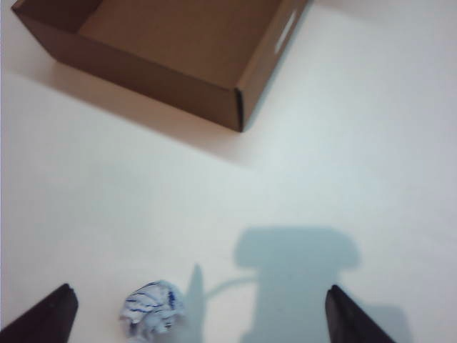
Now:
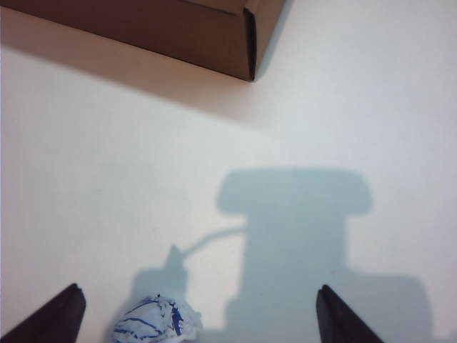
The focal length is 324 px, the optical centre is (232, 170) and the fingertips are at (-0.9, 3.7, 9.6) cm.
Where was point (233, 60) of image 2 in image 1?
[227, 117]
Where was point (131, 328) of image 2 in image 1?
[139, 299]
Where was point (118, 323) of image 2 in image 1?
[129, 296]
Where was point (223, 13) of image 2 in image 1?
[217, 88]
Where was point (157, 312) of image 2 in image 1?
[158, 291]
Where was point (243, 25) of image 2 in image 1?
[234, 97]
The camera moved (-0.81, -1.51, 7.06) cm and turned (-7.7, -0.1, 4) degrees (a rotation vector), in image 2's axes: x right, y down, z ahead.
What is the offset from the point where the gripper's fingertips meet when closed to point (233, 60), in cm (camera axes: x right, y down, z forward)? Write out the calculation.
In image 1: (227, 117)
Lens distortion: small, but the point shifts too little to triangulate reliably
Depth by eye ≈ 18.6 cm
Right of the camera = (x - centre x) · depth / focal length = (233 - 232) · 18.6 / 324 = 0.1 cm
Down from the camera = (y - centre y) · depth / focal length = (60 - 170) · 18.6 / 324 = -6.3 cm
From the fingertips = (right, down, depth) - fingertips = (0.1, -6.3, 18.6) - (-0.9, 3.7, 9.6) = (1.0, -10.0, 9.0) cm
Would the fingertips close on that exact spot? no
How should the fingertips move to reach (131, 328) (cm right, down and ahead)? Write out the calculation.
In image 1: (139, 299)
Lens distortion: small
Corrected for the turn = (139, 299) rotated by (7.7, 0.1, -4) degrees = (151, 257)
Shift in y = 257 - 328 = -71 px
Pixels from centre = 257 - 170 = 87 px
Depth = (focal length · move down - pixels from centre · move ahead) / shift = (324 · (-1.51) - 87 · 7.06) / (-71) = (-489.24 - 614.22) / (-71) = -1103.46 / (-71) = 15.5 cm
Right of the camera = (x - centre x) · depth / focal length = (131 - 232) · 15.5 / 324 = -4.8 cm
Down from the camera = (y - centre y) · depth / focal length = (328 - 170) · 15.5 / 324 = 7.6 cm
From the fingertips = (right, down, depth) - fingertips = (-4.8, 7.6, 15.5) - (-0.9, 3.7, 9.6) = (-3.9, 3.9, 5.9) cm
Would the fingertips close on that exact spot? no
